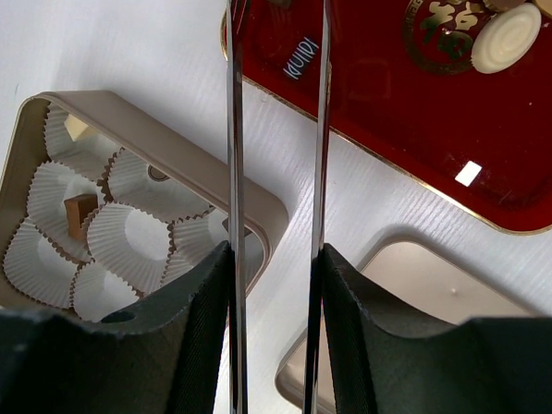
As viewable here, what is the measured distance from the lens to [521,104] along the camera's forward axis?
213 mm

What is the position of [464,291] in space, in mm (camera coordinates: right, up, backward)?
(137, -62, -259)

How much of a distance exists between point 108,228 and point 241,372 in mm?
204

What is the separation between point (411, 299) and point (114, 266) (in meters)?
0.232

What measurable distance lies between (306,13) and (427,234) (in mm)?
167

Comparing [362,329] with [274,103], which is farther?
[274,103]

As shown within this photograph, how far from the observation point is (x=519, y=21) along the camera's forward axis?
189mm

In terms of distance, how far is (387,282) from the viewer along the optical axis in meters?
0.270

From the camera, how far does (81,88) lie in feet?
0.900

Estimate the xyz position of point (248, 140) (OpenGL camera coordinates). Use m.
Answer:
(-0.020, 0.048, -0.258)

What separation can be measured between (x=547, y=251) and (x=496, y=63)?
5.18 inches

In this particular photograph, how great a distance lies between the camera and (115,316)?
7.7 centimetres

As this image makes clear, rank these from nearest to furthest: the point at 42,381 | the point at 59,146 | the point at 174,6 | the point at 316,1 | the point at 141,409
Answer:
1. the point at 42,381
2. the point at 141,409
3. the point at 316,1
4. the point at 174,6
5. the point at 59,146

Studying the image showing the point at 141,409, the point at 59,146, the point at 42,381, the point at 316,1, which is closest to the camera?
the point at 42,381

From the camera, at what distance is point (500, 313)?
0.850 feet

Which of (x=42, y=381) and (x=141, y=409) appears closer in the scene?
(x=42, y=381)

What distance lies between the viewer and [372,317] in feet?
0.246

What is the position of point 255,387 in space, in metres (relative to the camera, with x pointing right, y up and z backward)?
(-0.019, -0.167, -0.334)

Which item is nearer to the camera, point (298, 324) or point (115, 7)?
point (115, 7)

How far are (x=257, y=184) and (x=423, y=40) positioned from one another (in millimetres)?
143

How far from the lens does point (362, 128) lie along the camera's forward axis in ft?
0.776

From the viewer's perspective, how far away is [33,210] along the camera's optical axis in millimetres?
289

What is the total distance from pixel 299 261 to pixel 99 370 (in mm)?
240
